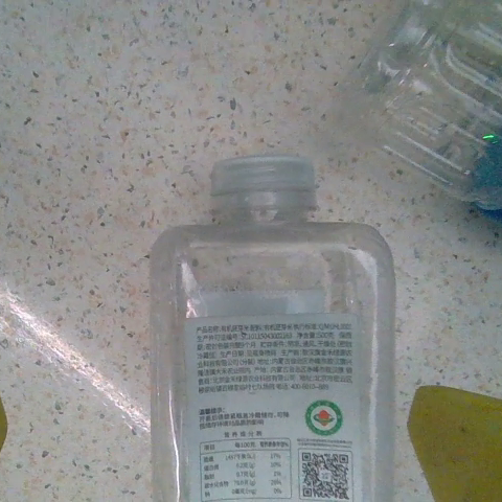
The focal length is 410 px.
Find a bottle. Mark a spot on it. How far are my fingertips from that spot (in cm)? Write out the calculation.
Where the fingertips would meet: pixel (205, 407), depth ≈ 9.3 cm
Bottle: pixel (277, 323), depth ≈ 14.6 cm
Ahead = object depth - fingertip depth = 14.6 - 9.3 = 5.3 cm
Right of the fingertips ≈ 2.7 cm
Down from the fingertips ≈ -1.0 cm
Straight-line distance = sqrt(ahead^2 + right^2 + down^2) = sqrt(5.3^2 + 2.7^2 + (-1.0)^2) = 6.0 cm
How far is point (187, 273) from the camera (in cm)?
18.1
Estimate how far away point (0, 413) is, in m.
0.091
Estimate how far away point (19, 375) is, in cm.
19.6
